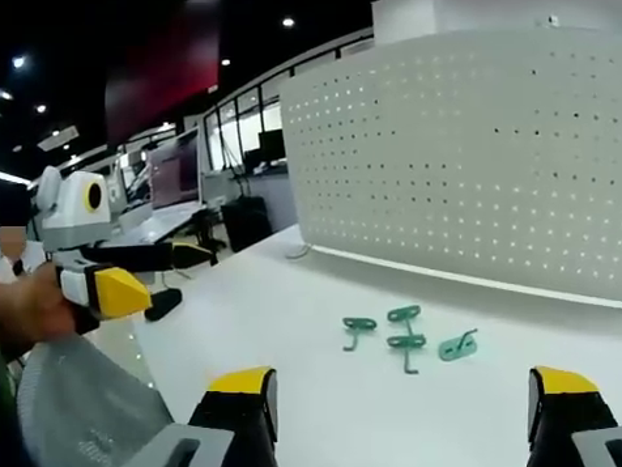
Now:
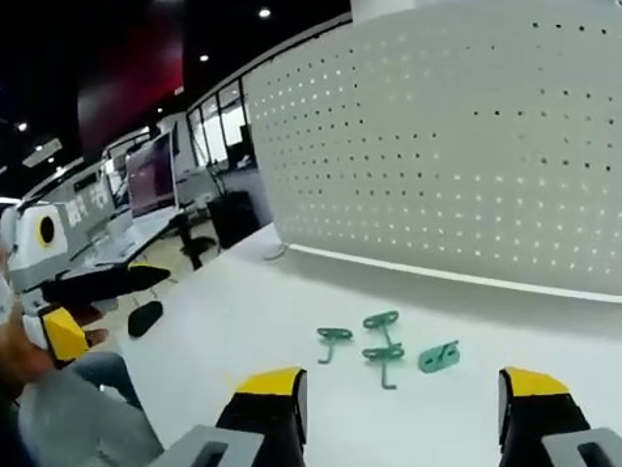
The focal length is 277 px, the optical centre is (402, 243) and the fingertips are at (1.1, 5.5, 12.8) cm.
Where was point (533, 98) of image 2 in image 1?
[547, 119]
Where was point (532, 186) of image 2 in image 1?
[545, 197]
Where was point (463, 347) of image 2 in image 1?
[480, 338]
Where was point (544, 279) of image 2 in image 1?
[553, 283]
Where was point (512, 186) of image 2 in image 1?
[527, 197]
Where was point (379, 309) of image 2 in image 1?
[402, 304]
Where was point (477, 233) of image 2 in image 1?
[494, 239]
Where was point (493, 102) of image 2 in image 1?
[509, 121]
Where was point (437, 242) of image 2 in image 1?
[456, 247]
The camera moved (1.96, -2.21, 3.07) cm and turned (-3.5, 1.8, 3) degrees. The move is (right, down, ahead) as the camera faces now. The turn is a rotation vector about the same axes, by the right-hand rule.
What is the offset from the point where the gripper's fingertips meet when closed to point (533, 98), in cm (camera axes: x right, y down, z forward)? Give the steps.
Same point in image 1: (547, 119)
Lens distortion: too large to triangulate
Depth by eye ≈ 23.8 cm
Right of the camera ≈ 13.8 cm
Down from the camera ≈ -15.2 cm
Offset = (right, down, depth) - fingertips = (13.8, -15.2, 23.8) - (1.1, 5.5, 12.8) = (12.7, -20.7, 11.0) cm
Between the fingers? no
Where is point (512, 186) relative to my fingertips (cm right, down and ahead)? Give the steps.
Same point in image 1: (527, 197)
Lens distortion: too large to triangulate
Depth by eye ≈ 29.7 cm
Right of the camera ≈ 12.7 cm
Down from the camera ≈ -6.6 cm
Offset = (right, down, depth) - fingertips = (12.7, -6.6, 29.7) - (1.1, 5.5, 12.8) = (11.6, -12.1, 16.9) cm
Between the fingers? no
